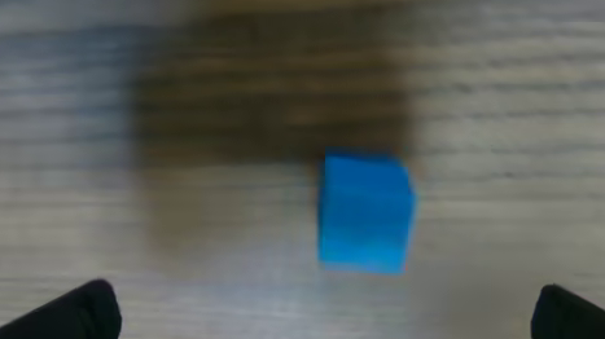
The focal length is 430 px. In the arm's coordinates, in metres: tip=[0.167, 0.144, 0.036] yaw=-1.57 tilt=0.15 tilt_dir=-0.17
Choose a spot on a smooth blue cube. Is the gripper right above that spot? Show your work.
Smooth blue cube: at (364, 212)
Going straight down, the gripper lands at: (323, 244)
Error right in the picture ≈ 0.012 m
Error up in the picture ≈ 0.010 m
Picture right, in the arm's axes = (cos(yaw), sin(yaw)) = (cos(-1.57), sin(-1.57)) = (0.001, -1.000)
Picture up, in the arm's axes = (-sin(yaw), cos(yaw)) = (1.000, 0.001)
Move = error right · picture right + error up · picture up = 0.012 · (0.001, -1.000) + 0.010 · (1.000, 0.001) = (0.010, -0.012) m
New position = tip + move = (0.167, 0.144) + (0.010, -0.012) = (0.177, 0.132) m
Distance to move = √(0.010² + (-0.012)²) = 0.016 m
Lined up (within 0.02 m)? 0.016 < 0.02, so yes
